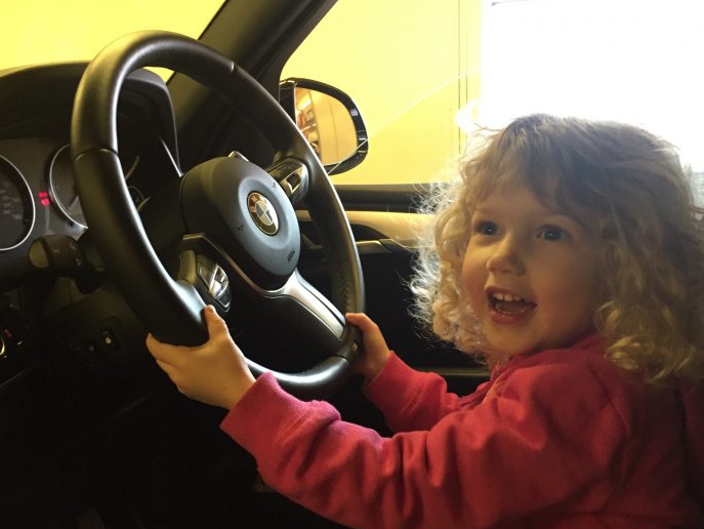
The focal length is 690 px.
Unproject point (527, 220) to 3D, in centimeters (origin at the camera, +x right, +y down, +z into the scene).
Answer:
(18, -5, 73)

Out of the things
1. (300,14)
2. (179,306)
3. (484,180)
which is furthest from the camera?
(300,14)

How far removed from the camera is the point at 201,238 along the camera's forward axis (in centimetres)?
75

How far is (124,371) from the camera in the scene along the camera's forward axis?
2.70ft

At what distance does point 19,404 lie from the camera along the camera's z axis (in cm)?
84

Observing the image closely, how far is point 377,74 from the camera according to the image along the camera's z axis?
2785 millimetres

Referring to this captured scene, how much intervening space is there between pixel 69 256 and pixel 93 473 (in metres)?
0.41

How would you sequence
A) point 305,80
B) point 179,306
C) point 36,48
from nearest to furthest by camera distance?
1. point 179,306
2. point 305,80
3. point 36,48

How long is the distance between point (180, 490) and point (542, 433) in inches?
31.4

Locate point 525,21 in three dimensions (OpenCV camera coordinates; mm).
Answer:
(671, -943, 2709)

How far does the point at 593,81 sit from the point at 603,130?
6.03 ft

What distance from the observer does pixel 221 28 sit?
40.0 inches

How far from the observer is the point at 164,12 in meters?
2.60

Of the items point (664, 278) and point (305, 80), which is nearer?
point (664, 278)

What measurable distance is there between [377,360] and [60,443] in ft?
1.44

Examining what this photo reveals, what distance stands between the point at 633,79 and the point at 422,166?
807 millimetres

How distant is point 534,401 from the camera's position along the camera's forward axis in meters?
0.63

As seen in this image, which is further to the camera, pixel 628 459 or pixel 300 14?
pixel 300 14

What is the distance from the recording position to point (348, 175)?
2.66 metres

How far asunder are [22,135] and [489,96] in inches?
75.6

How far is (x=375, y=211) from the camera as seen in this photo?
59.5 inches

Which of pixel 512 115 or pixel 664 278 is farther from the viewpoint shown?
pixel 512 115

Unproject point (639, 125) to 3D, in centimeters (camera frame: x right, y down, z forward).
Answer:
(32, -15, 77)
